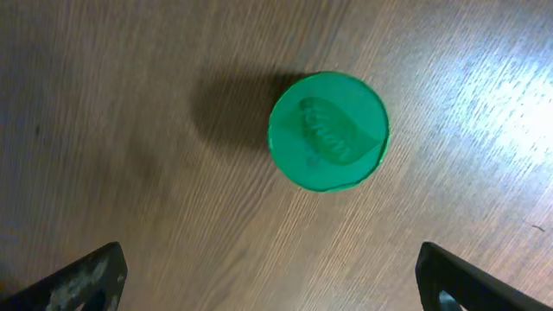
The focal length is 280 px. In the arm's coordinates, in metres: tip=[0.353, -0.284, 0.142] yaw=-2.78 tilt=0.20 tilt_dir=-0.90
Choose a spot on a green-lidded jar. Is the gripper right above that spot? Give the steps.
Green-lidded jar: at (329, 124)
Where the gripper would land: (285, 153)
Error right in the picture ≈ 0.026 m
Error up in the picture ≈ 0.036 m
Picture right, in the arm's axes = (cos(yaw), sin(yaw)) = (cos(-2.78), sin(-2.78)) = (-0.935, -0.354)
Picture up, in the arm's axes = (-sin(yaw), cos(yaw)) = (0.354, -0.935)
Move = error right × picture right + error up × picture up = 0.026 × (-0.935, -0.354) + 0.036 × (0.354, -0.935) = (-0.012, -0.043) m
Target = tip + move = (0.353, -0.284) + (-0.012, -0.043) = (0.341, -0.327) m
Distance to move = √((-0.012)² + (-0.043)²) = 0.045 m
Lined up (within 0.02 m)? 0.045 ≥ 0.02, so no
